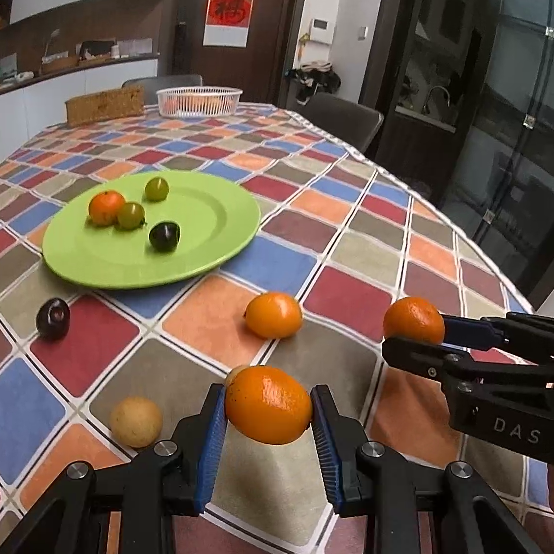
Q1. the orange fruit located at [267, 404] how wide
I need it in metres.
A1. 0.034 metres

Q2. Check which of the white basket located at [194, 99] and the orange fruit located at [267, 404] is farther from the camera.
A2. the white basket

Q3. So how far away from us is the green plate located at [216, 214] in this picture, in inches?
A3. 11.6 inches

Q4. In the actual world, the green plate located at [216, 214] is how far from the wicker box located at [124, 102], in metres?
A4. 0.761 metres

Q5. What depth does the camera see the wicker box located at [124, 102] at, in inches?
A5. 26.0 inches

